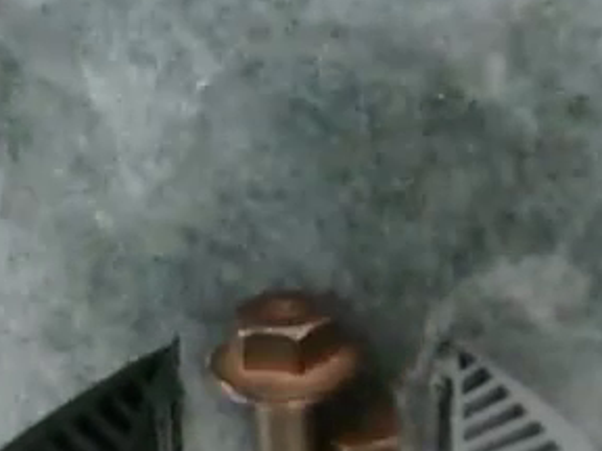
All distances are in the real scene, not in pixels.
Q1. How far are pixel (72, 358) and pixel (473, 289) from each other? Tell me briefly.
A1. About 6.0 cm.

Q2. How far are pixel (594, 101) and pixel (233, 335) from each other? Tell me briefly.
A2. About 5.2 cm.

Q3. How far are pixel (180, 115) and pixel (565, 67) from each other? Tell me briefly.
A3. About 4.9 cm.

